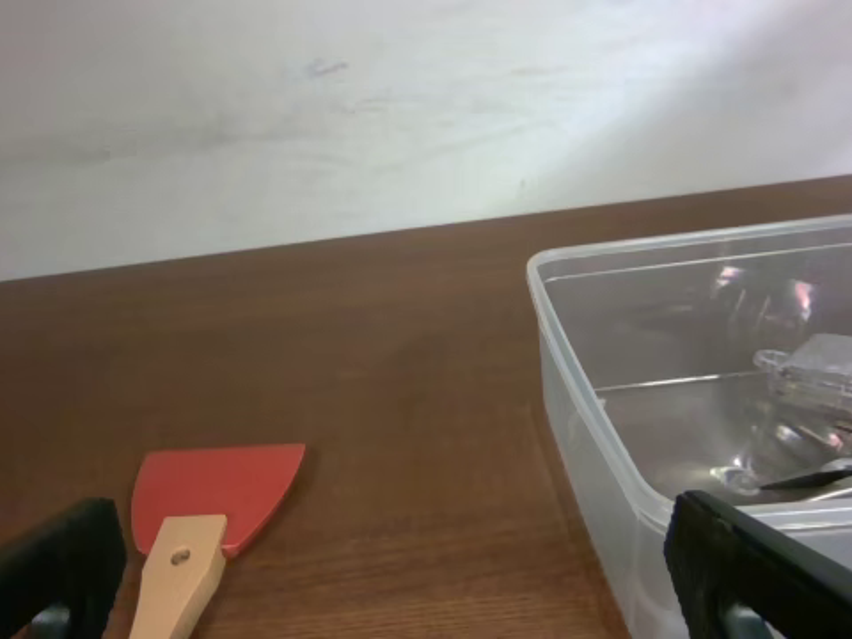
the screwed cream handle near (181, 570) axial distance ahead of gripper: 12 centimetres
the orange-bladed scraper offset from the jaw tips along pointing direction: 17 centimetres
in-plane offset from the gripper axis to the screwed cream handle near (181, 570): 10 centimetres to the left and 15 centimetres down
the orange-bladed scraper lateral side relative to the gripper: left
